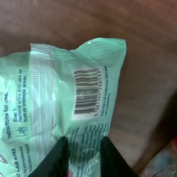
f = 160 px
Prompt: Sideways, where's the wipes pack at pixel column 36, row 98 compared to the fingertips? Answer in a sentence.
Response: With respect to the gripper tips, the lateral displacement of the wipes pack at pixel column 36, row 98 is 0.9 in to the left.

